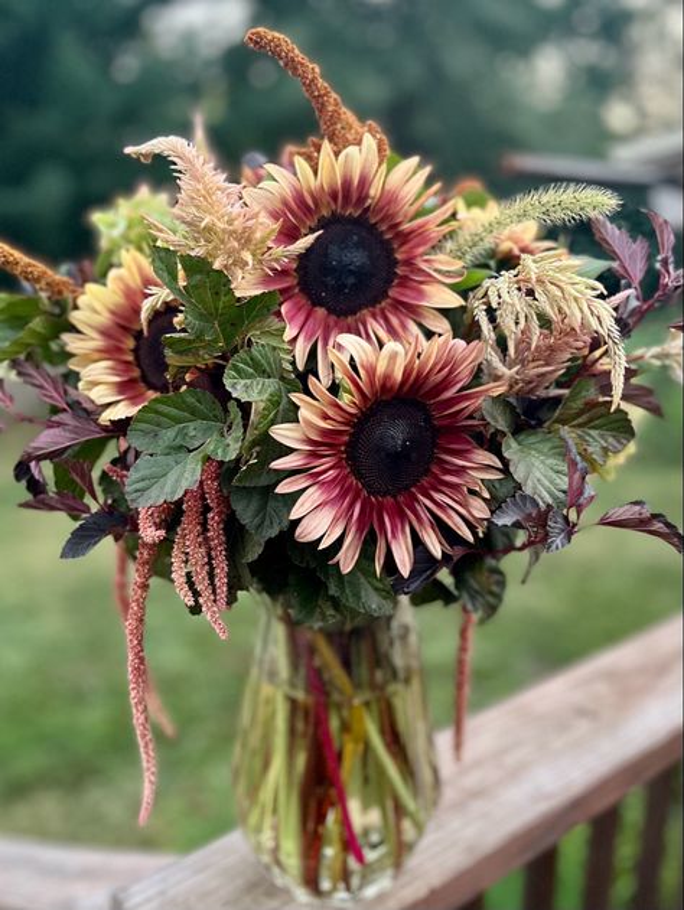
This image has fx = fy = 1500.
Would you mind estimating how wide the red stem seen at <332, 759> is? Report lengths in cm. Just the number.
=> 0.8
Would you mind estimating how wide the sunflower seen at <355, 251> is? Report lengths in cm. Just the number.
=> 12.3
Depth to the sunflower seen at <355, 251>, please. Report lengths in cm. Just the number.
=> 82.8
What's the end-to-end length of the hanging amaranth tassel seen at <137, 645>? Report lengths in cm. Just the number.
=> 17.3
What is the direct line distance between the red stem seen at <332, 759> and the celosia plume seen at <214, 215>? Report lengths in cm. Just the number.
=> 40.4
